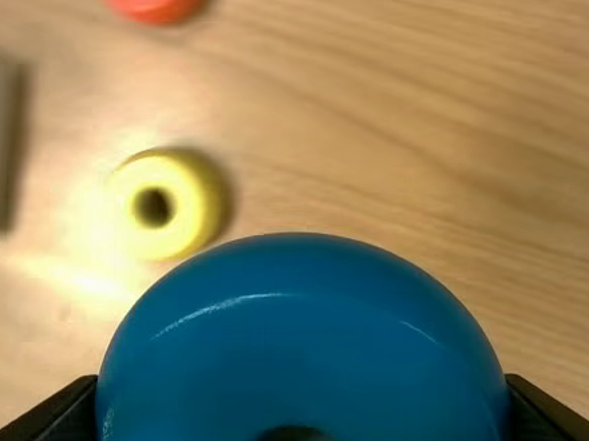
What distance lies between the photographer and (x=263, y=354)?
73mm

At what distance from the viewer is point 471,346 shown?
0.075 metres

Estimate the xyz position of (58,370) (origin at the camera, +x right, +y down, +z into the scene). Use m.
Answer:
(-0.121, 0.077, 0.267)

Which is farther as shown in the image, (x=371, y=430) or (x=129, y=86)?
(x=129, y=86)

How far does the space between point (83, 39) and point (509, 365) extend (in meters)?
0.244

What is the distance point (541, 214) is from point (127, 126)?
0.617ft

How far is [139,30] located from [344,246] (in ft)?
0.636

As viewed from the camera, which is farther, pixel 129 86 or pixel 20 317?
pixel 20 317

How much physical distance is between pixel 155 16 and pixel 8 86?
81mm

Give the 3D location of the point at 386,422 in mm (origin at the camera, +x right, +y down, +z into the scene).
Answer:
(13, 29, 75)

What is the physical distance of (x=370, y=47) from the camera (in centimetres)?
21.9

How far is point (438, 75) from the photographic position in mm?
217

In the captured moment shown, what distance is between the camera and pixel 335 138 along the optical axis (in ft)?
0.746

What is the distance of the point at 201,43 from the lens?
0.229 metres

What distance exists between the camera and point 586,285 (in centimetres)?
22.2

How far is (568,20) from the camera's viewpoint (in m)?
0.206

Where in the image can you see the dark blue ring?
(295,353)
